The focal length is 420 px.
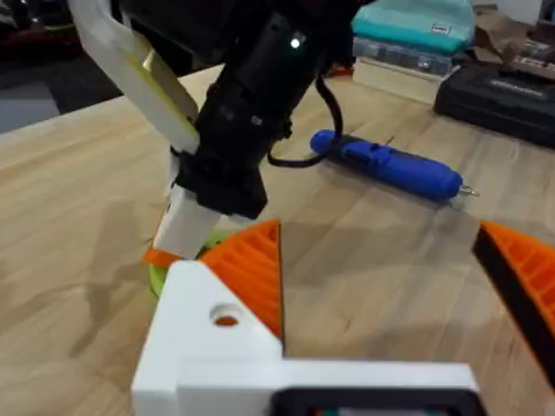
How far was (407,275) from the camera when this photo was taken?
0.416 meters

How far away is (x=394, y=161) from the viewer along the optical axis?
536mm

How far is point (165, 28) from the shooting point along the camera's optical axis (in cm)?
23.8

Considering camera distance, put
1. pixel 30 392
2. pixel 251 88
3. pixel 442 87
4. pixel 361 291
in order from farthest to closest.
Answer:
pixel 442 87 → pixel 361 291 → pixel 30 392 → pixel 251 88

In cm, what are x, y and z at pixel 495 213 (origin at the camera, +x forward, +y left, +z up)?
(52.2, -27.1, -0.7)

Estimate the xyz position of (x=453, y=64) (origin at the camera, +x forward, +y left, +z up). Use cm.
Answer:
(89.6, -37.5, 30.6)

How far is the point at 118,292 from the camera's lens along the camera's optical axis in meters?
0.367

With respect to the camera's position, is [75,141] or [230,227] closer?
[230,227]

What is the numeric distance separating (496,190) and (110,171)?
0.507 meters

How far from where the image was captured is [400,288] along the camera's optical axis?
1.313 feet

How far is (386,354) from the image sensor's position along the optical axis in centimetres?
33.8

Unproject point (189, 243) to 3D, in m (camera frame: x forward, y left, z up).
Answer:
(0.317, 0.067, -0.027)

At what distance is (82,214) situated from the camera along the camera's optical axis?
1.491 ft

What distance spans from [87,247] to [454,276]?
14.36 inches

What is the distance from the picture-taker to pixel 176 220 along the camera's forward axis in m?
0.302

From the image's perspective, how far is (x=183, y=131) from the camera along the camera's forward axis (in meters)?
0.269

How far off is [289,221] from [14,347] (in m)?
0.279

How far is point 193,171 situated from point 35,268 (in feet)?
0.699

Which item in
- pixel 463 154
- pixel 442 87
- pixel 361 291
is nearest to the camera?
pixel 361 291

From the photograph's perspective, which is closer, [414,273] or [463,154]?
[414,273]

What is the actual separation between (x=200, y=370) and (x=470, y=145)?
0.690m

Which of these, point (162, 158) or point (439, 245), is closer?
point (439, 245)

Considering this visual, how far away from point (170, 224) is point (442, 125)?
58.9 cm
